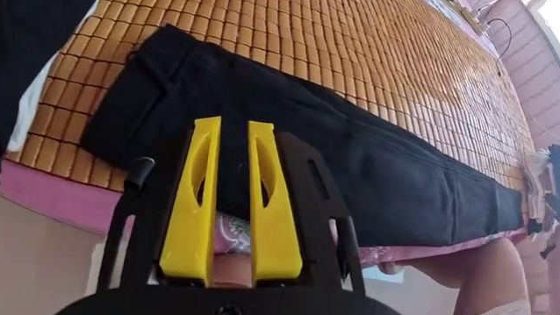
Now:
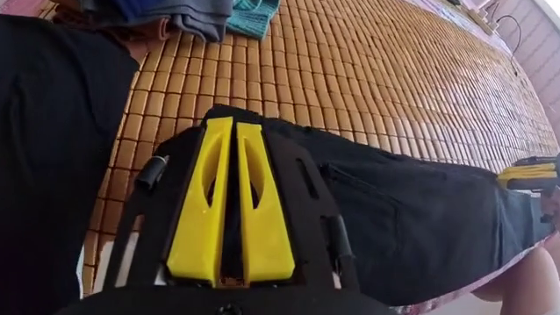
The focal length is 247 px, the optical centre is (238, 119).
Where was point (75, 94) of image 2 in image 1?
out of view
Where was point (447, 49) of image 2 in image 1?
[427, 30]
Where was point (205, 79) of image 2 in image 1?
[177, 0]
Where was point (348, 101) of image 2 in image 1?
[308, 38]
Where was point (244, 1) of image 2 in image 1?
out of view
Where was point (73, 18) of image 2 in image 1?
out of view
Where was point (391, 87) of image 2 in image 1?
[356, 40]
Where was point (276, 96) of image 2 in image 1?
[238, 20]
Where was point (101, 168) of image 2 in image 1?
[64, 32]
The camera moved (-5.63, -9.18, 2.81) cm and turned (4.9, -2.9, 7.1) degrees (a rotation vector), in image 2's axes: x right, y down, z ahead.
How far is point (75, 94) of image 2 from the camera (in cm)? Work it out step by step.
In image 1: out of view, so can't triangulate
Depth by eye ~ 20.8 cm
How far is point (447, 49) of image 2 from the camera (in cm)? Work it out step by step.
In image 1: (427, 30)
Lens distortion: too large to triangulate
Depth by eye ~ 60.1 cm
